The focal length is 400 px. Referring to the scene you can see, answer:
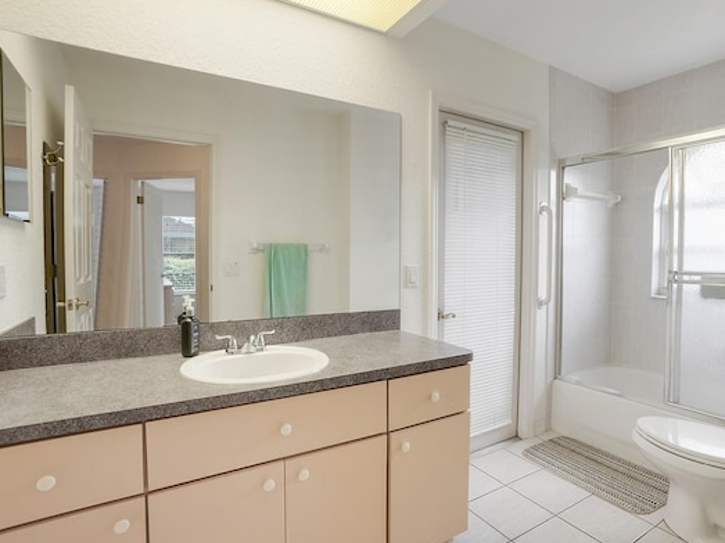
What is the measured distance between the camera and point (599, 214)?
9.60 ft

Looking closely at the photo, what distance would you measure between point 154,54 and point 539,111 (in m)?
2.16

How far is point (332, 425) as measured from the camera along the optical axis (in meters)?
1.26

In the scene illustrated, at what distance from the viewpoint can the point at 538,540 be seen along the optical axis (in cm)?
166

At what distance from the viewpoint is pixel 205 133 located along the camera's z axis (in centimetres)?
159

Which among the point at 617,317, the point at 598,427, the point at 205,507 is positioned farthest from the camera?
the point at 617,317

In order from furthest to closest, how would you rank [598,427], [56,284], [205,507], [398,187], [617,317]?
[617,317]
[598,427]
[398,187]
[56,284]
[205,507]

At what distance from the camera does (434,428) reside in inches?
57.7

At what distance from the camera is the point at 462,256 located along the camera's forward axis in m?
2.33

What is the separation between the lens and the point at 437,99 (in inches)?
81.2

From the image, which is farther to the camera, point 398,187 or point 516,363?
point 516,363

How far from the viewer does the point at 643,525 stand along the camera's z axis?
67.4 inches

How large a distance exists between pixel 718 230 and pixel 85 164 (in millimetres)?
3071

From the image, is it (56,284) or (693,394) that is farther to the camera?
(693,394)

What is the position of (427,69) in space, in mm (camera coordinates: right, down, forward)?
(344, -1048, 2038)

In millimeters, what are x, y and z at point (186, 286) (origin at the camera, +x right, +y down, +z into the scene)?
(-665, 55, 1579)

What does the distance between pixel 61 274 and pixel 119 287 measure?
0.17m

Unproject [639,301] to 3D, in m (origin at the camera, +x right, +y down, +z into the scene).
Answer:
(2.08, 0.22, 2.83)

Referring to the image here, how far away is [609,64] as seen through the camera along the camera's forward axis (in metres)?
2.50

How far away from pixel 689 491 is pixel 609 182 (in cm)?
216

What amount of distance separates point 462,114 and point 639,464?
226 cm

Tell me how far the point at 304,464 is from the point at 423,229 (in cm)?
126

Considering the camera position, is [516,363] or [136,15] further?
[516,363]
